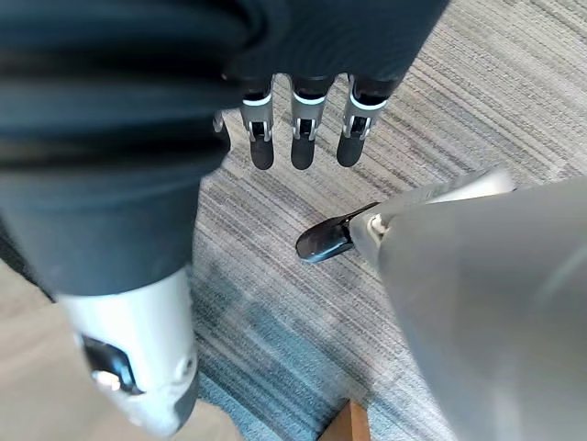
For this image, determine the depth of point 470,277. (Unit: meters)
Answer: The depth is 0.118 meters.
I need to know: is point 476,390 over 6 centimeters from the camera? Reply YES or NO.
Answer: YES.
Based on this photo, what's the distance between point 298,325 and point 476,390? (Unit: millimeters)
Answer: Best guess: 473 millimeters.
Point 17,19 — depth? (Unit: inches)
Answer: Point 17,19 sits about 1.5 inches away.
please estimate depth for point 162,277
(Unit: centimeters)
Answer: 6.7 centimeters, roughly.
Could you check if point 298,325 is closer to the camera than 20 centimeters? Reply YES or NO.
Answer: NO.
